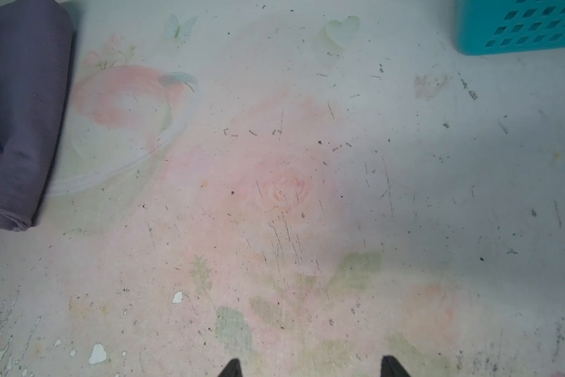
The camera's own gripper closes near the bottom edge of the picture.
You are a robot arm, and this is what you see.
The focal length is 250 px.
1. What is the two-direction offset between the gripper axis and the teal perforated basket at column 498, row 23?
Right by 132 mm, then up by 128 mm.
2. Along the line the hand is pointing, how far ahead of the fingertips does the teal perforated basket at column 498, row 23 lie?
Roughly 151 mm.
